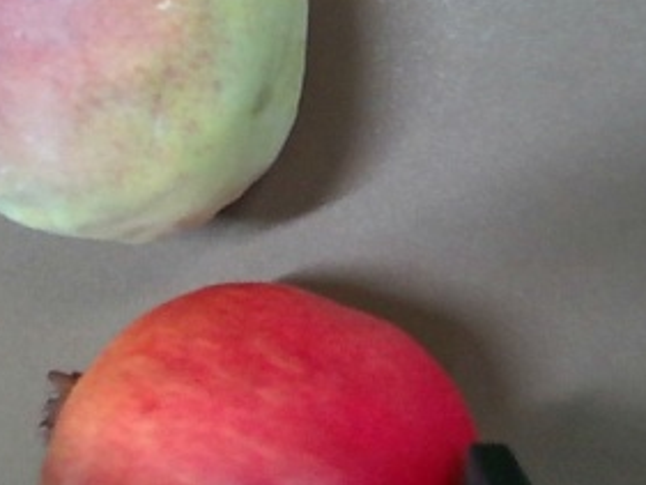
(1) For the point at (513, 90) and the round red pomegranate-like fruit at (258, 483), which is farther from the camera? Use a full sentence.
Solution: Of the point at (513, 90) and the round red pomegranate-like fruit at (258, 483), the one sitting further away is the point at (513, 90).
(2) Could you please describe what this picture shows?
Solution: Two round fruits, one red and one pale green with a pink blush, rest on a plain grey surface, both partly cut off by the edges of the photo.
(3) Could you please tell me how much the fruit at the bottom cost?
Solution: I'm afraid I can't tell its price from the photo.
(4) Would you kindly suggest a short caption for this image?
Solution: Two fruits on a grey surface
